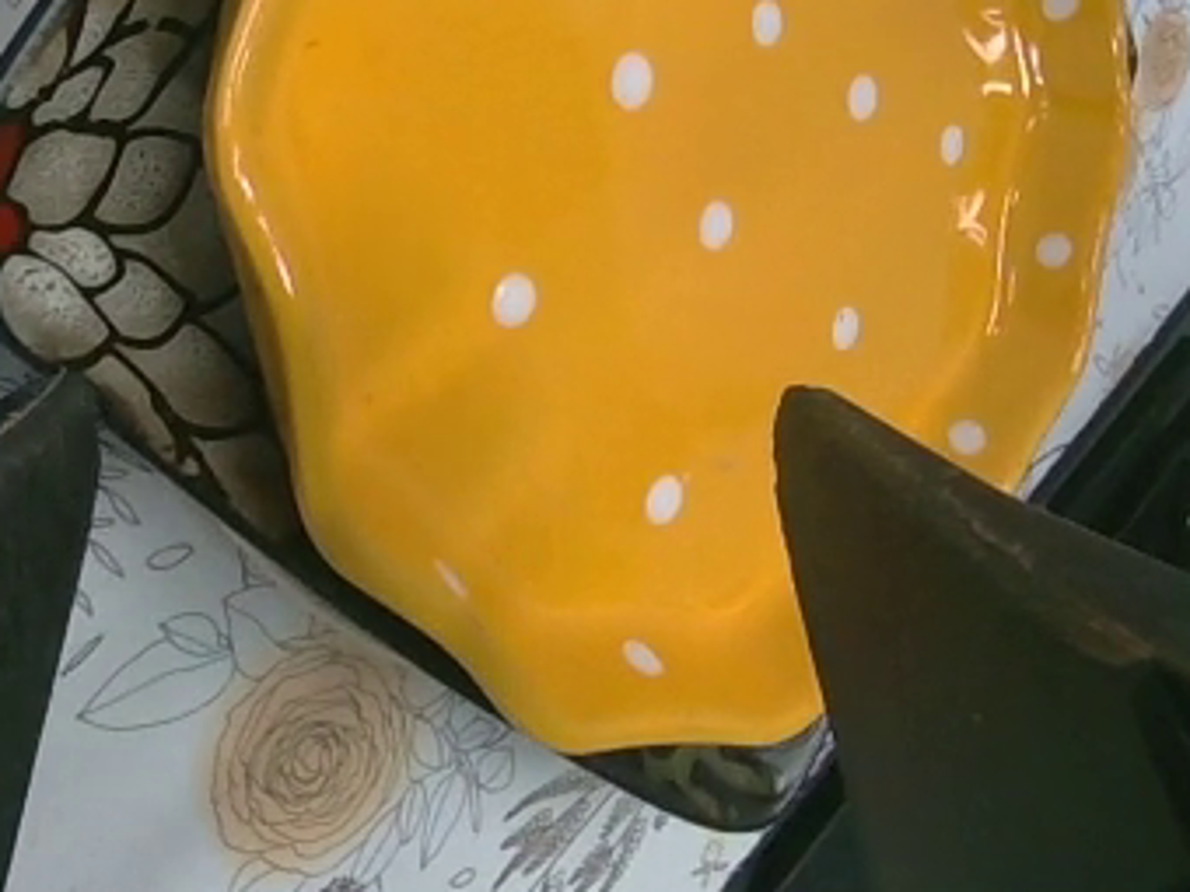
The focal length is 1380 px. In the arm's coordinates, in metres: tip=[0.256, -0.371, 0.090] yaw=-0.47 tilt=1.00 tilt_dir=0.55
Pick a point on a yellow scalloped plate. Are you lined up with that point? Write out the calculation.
Yellow scalloped plate: at (670, 78)
Where the gripper would land if it went straight down: (333, 391)
Gap right in the image ≈ 0.066 m
Gap up in the image ≈ 0.039 m
Image right, in the arm's axes = (cos(yaw), sin(yaw)) = (cos(-0.47), sin(-0.47)) = (0.892, -0.453)
Image up, in the arm's axes = (-sin(yaw), cos(yaw)) = (0.453, 0.892)
Move = gap right × image right + gap up × image up = 0.066 × (0.892, -0.453) + 0.039 × (0.453, 0.892) = (0.077, 0.005) m
Target = tip + move = (0.256, -0.371) + (0.077, 0.005) = (0.333, -0.366) m
Distance to move = √(0.077² + 0.005²) = 0.077 m
Lined up (within 0.02 m)? 0.077 ≥ 0.02, so no
